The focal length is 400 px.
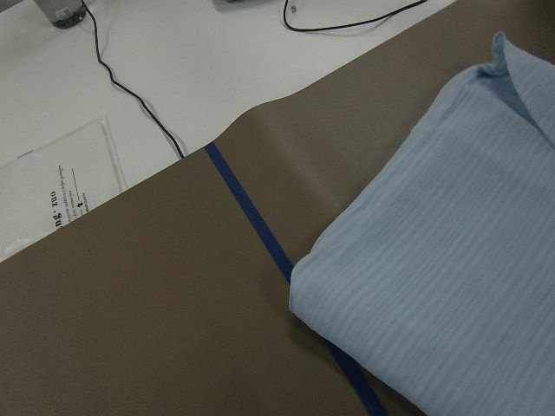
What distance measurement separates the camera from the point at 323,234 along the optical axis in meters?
0.30

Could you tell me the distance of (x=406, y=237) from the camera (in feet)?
0.95

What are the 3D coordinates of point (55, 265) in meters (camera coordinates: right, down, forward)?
(-0.192, 0.048, 0.347)

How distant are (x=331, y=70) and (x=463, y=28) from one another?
19.1 cm

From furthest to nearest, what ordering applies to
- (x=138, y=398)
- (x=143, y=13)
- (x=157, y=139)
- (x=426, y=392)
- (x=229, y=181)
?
(x=143, y=13), (x=157, y=139), (x=229, y=181), (x=138, y=398), (x=426, y=392)

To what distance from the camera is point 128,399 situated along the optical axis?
0.28m

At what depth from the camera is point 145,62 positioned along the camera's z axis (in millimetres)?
630

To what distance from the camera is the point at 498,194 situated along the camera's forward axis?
296 millimetres

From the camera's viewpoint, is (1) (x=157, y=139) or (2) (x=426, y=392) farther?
(1) (x=157, y=139)

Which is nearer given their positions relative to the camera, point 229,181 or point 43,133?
point 229,181

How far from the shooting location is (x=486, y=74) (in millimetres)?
349

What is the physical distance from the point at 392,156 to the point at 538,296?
0.474ft

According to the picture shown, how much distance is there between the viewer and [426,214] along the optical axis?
0.30m

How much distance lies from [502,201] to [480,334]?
10.0 cm

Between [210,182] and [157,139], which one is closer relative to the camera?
[210,182]

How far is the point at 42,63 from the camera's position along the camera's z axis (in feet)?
2.25

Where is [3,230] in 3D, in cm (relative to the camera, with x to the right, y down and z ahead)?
(-35.3, 2.5, 51.7)

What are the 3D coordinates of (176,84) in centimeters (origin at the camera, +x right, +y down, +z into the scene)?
(-14.8, -18.4, 59.0)

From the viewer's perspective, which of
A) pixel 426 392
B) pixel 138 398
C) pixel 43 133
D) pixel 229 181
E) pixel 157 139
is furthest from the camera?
pixel 43 133

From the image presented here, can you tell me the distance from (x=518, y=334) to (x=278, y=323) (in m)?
0.15

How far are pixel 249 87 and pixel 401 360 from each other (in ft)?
1.38

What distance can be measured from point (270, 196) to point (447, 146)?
14.8cm

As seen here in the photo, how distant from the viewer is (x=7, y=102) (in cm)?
65.1
